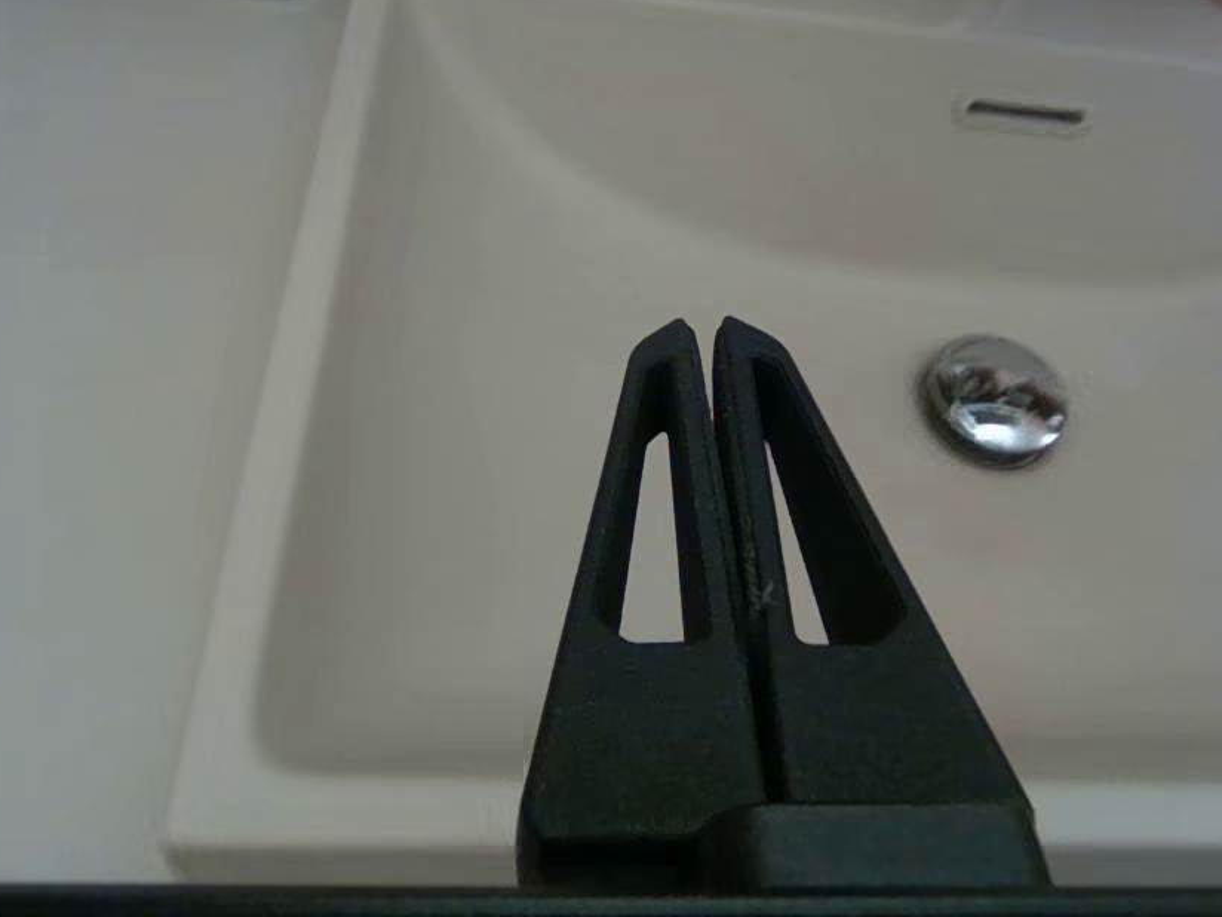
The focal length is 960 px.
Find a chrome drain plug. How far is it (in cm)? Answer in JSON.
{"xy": [991, 388], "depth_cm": 45.7}
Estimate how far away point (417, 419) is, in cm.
35.1
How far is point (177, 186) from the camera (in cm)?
38.7
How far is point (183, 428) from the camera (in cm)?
33.1
